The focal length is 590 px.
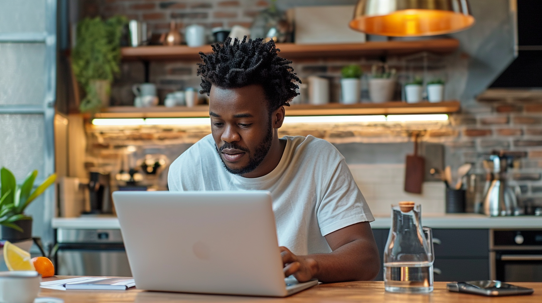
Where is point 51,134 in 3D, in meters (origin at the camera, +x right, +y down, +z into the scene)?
(-1.24, -0.10, 3.30)

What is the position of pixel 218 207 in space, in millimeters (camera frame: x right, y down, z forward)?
(-100, 107, 1117)

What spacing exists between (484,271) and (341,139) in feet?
3.93

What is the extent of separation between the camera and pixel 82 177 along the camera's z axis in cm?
376

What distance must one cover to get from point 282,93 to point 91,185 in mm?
2191

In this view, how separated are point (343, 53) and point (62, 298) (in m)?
2.78

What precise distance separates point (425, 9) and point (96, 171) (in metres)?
2.58

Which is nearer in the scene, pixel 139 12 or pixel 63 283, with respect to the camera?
pixel 63 283

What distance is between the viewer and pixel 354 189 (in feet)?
5.44

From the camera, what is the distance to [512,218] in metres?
3.08

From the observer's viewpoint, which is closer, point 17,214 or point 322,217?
point 322,217

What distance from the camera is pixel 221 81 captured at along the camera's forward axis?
1640 millimetres

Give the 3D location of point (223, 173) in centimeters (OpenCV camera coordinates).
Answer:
(-15, 7, 179)

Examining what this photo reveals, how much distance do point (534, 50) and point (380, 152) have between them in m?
1.08

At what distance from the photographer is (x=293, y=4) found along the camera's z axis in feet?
12.4

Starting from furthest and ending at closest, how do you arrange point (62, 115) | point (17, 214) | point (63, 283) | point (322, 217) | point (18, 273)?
point (62, 115) > point (17, 214) > point (322, 217) > point (63, 283) > point (18, 273)

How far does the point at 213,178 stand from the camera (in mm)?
1804

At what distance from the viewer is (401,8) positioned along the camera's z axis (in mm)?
1891

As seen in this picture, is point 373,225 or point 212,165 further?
point 373,225

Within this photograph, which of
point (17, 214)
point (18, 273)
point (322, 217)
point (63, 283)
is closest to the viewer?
point (18, 273)

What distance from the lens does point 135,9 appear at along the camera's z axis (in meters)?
3.87

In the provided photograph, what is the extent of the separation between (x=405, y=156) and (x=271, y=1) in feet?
4.33

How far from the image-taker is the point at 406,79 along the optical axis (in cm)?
373
